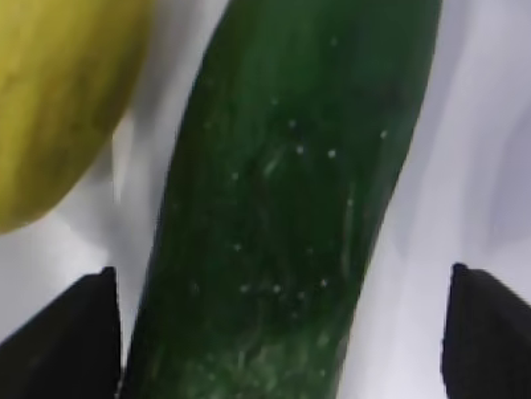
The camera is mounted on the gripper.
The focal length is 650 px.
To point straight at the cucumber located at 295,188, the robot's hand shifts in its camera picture up.
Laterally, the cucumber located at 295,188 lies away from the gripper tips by 0.1 in right.
